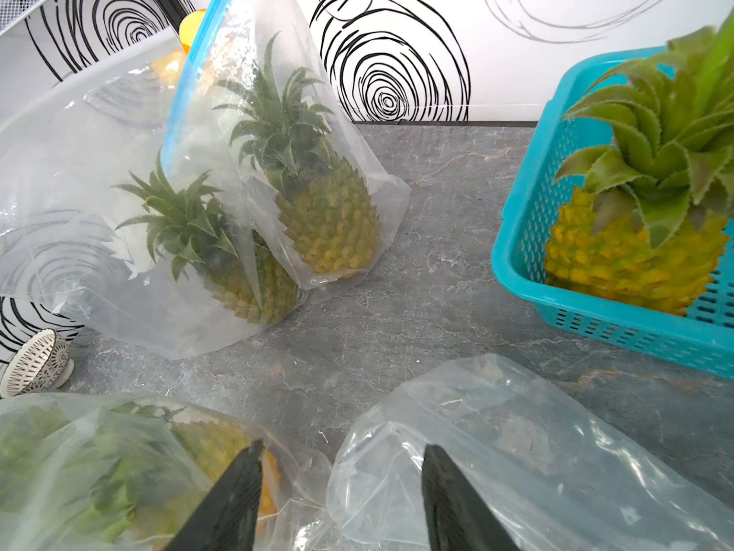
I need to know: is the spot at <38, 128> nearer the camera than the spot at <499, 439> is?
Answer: yes
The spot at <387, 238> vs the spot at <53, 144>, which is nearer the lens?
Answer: the spot at <53, 144>
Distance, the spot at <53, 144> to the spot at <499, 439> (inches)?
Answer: around 16.2 inches
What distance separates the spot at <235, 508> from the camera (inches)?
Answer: around 2.7 inches
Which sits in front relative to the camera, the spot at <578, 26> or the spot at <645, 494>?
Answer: the spot at <645, 494>
